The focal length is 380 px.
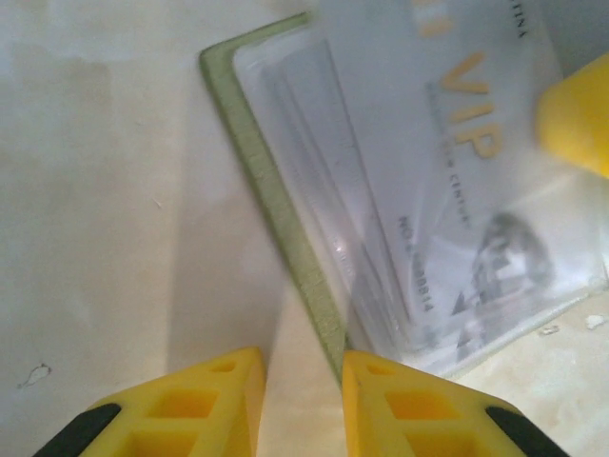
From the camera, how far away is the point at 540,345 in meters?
0.108

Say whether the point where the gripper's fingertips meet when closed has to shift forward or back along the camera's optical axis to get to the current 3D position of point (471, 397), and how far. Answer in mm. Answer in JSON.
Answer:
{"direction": "back", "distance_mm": 27}

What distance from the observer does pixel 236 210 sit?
9.7 cm

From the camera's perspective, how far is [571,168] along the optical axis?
0.102 meters

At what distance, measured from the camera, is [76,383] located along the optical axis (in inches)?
3.44

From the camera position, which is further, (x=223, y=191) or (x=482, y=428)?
(x=223, y=191)

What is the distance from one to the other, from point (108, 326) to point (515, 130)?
116 mm

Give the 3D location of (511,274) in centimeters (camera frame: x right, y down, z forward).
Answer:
(5.9, 1.2, 10.2)

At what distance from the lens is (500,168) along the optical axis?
99 millimetres

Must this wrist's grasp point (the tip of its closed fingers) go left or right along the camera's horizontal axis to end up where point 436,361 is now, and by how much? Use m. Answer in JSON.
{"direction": "right", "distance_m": 0.037}

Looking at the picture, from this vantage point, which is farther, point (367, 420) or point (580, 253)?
point (580, 253)

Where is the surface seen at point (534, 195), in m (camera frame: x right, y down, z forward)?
(0.064, -0.010, 0.101)

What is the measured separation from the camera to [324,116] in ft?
0.314

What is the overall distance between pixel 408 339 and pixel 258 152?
2.50 inches

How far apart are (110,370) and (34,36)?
8.3 centimetres

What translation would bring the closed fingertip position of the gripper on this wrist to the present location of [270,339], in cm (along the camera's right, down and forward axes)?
(-0.8, -0.7, 0.2)

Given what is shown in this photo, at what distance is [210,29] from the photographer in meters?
0.098

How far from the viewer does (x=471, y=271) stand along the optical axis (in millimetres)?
100

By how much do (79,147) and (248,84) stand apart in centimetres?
4.5

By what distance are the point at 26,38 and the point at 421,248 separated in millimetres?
111

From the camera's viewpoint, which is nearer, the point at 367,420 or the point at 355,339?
the point at 367,420

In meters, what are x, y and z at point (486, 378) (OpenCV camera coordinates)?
(0.053, 0.041, 0.104)

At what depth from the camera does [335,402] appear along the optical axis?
0.098 m

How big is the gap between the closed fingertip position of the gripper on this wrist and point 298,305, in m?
0.016

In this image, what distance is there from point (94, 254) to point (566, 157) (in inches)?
4.77
